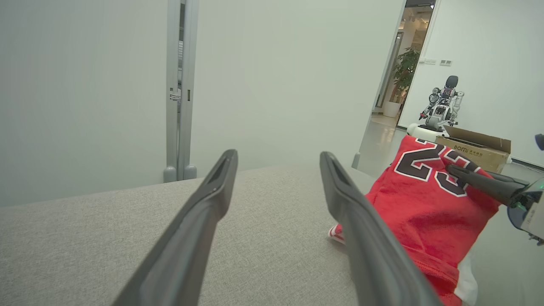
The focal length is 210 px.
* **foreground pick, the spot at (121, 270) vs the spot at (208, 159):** The spot at (121, 270).
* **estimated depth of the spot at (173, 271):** 54 mm.
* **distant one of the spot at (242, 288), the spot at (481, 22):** The spot at (481, 22).
